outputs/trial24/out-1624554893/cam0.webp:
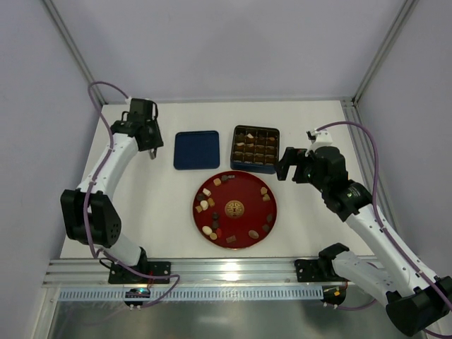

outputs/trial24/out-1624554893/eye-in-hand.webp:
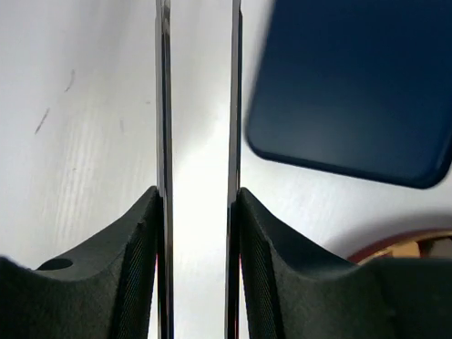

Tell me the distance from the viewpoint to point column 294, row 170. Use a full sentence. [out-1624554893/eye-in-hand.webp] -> The depth of point column 294, row 170 is 321 mm.
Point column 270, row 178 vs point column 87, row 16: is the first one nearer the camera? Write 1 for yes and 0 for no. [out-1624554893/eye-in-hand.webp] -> 0
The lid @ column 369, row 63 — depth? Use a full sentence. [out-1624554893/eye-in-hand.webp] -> Along the camera's viewing axis, the lid @ column 369, row 63 is 305 mm out.
